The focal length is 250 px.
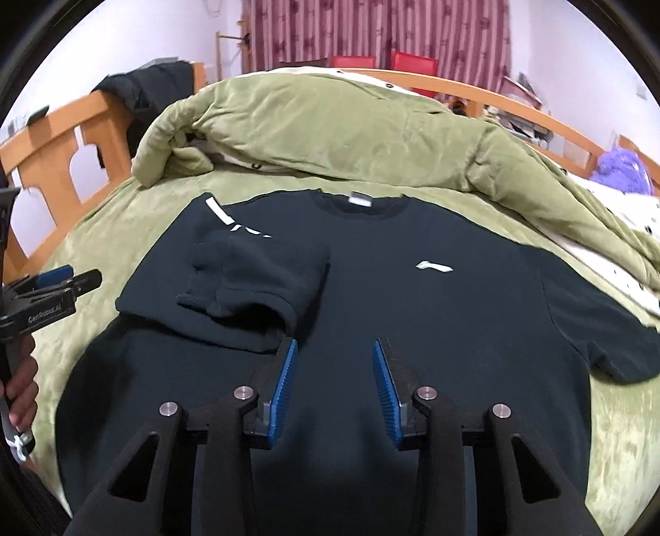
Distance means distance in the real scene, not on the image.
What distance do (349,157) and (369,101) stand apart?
0.21 metres

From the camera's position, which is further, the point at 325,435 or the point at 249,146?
the point at 249,146

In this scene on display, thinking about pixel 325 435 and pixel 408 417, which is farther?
pixel 325 435

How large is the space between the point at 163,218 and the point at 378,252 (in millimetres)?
429

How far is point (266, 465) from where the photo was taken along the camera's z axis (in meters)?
0.15

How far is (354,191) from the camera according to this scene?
0.46 m

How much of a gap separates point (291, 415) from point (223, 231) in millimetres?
272

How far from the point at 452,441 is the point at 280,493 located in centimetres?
15.7

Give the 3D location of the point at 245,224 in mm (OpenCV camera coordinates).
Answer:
(-138, -88, 368)

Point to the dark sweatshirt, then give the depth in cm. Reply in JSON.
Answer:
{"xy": [404, 313], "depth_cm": 25.4}

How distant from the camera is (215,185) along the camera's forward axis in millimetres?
517

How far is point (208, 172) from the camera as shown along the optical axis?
588 millimetres

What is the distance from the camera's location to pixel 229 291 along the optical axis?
0.24m

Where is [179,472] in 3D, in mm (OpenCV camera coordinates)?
(-44, 54, 46)

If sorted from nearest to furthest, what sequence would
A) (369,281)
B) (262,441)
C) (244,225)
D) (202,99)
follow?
(262,441) < (369,281) < (244,225) < (202,99)

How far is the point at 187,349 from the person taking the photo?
22.2 centimetres

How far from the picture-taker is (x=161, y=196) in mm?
510

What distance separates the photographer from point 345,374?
211mm
